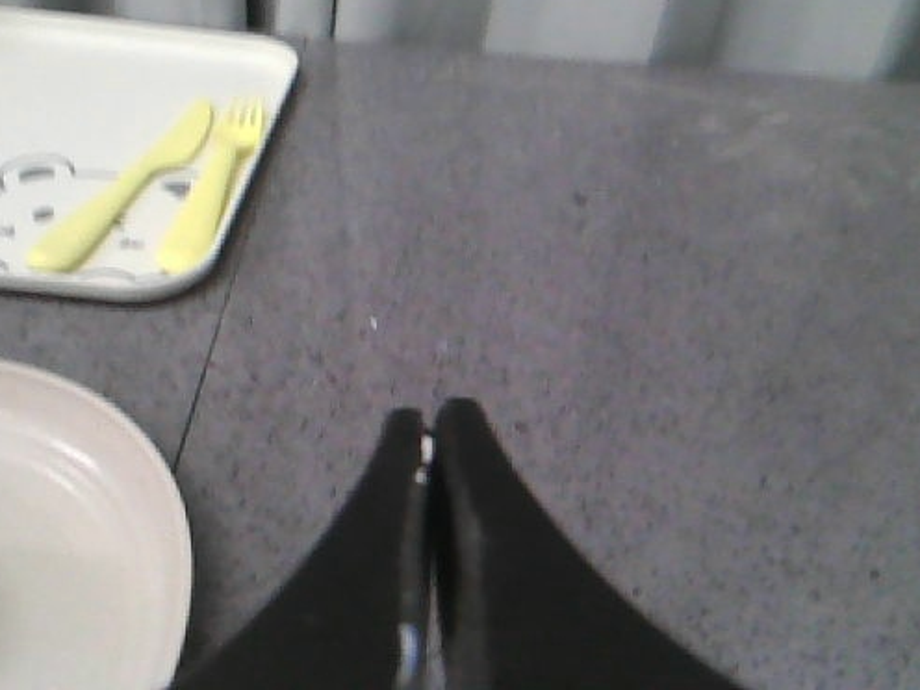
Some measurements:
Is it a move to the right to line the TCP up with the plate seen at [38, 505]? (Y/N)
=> N
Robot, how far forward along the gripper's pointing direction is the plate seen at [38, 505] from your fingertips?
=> roughly 5.9 in
